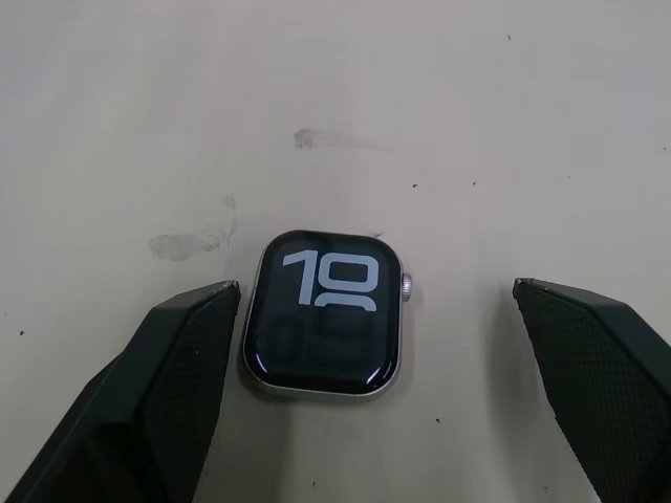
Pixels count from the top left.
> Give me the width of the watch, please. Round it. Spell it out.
Three centimetres
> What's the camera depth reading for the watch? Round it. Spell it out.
Nine centimetres
